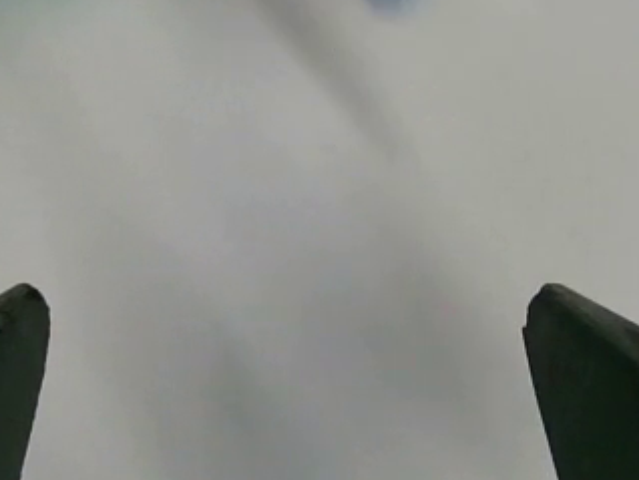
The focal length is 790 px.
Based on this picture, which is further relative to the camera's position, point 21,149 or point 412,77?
point 21,149

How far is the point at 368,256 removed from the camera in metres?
0.334

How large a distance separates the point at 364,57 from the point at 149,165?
0.111 metres

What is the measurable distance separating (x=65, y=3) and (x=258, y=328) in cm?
20.2

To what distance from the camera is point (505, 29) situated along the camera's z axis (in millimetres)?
346

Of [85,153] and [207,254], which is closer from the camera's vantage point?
[207,254]

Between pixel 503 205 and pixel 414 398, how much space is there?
8.6 cm

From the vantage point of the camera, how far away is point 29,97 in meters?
0.389

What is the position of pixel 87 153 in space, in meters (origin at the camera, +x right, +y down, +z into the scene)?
(-0.112, -0.042, 0.374)

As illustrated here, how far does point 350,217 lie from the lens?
0.340 meters

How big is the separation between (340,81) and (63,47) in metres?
0.147

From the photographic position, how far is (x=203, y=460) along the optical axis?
0.327 meters

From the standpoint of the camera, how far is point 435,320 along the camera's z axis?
322 millimetres

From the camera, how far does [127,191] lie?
364mm

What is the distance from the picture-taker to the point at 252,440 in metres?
0.325

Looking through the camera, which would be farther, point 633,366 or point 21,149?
point 21,149

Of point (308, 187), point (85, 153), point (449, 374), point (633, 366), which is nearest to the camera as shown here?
point (633, 366)

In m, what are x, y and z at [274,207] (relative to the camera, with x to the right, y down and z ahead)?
(-0.020, -0.015, 0.348)

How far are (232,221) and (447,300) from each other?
0.326ft

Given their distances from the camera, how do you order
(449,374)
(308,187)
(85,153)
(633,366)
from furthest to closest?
(85,153), (308,187), (449,374), (633,366)

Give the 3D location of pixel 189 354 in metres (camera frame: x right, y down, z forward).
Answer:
(-0.055, 0.048, 0.339)

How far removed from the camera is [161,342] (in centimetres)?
34.3

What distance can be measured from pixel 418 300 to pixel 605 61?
0.129 metres
